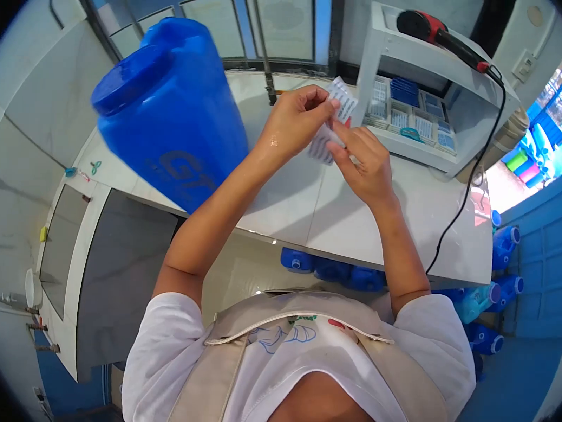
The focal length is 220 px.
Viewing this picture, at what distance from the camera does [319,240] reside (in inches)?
19.97

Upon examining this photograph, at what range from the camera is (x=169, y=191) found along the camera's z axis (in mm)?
344

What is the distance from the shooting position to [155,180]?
1.026 ft

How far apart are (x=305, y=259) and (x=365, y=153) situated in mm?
796

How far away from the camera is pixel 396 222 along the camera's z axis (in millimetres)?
282

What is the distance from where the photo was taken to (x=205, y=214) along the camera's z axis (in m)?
0.255

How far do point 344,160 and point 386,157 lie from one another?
52 mm

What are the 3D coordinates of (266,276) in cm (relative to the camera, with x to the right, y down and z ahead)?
(-13.9, 61.8, 197.4)

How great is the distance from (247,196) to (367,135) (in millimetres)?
166

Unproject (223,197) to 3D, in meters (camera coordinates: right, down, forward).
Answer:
(-0.067, -0.015, 0.245)

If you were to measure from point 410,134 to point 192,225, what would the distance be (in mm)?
556

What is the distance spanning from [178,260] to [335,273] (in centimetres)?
84.8

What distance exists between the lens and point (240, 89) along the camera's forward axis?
2.288 ft

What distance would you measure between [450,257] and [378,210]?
0.381 m

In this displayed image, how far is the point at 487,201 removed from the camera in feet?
1.590

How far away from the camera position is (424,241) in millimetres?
469

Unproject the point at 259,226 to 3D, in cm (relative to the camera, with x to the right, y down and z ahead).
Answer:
(-5.3, 3.7, 53.8)

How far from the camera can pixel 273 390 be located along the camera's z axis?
142 mm
